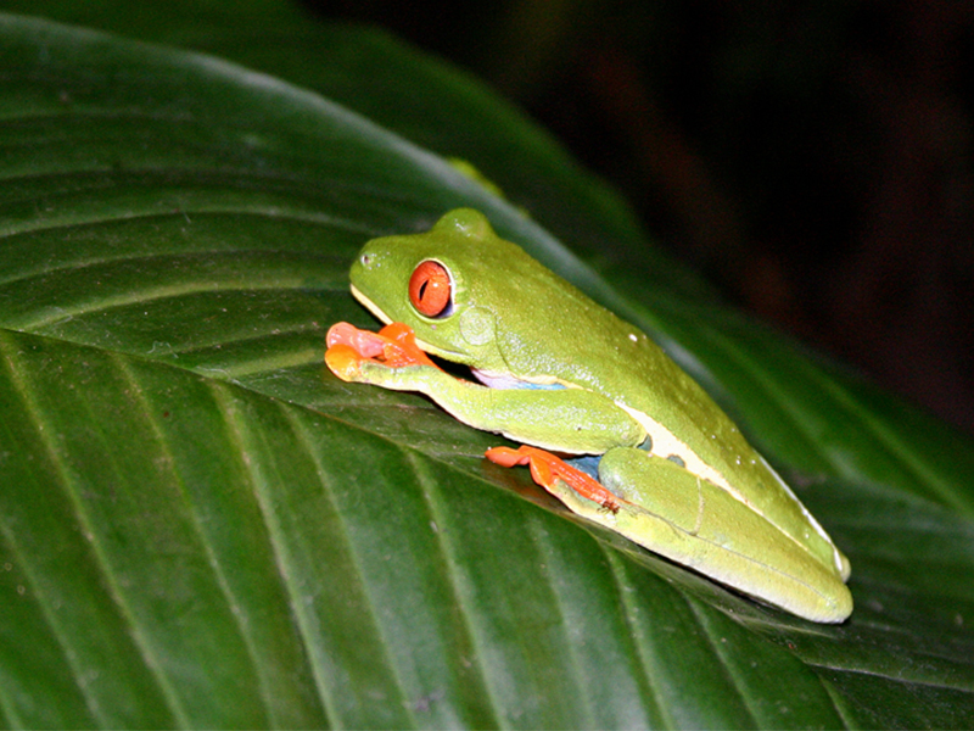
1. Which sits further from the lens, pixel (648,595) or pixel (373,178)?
pixel (373,178)
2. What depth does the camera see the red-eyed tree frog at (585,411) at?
0.113 metres
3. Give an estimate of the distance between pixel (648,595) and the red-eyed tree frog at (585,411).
0.023 metres
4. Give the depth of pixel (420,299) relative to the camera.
0.115 metres
